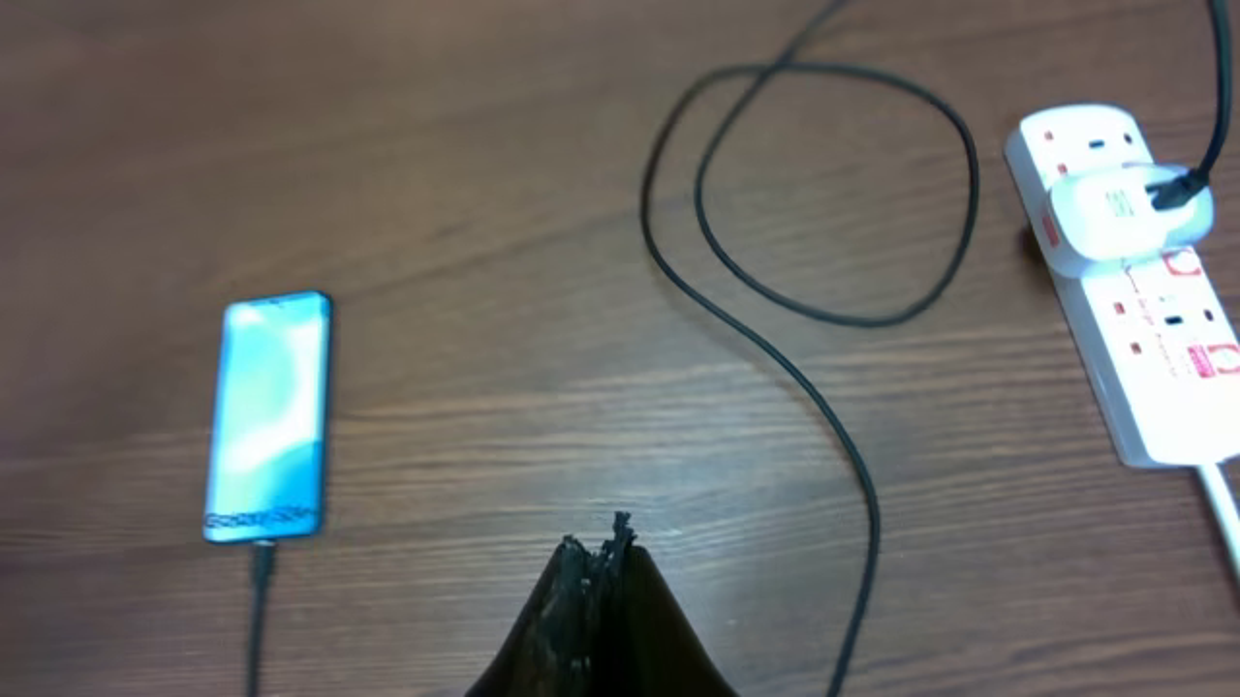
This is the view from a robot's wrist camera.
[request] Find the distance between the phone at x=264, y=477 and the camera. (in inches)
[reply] It's about 15.2 in away.
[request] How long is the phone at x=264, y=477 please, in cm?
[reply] Approximately 15.8 cm.
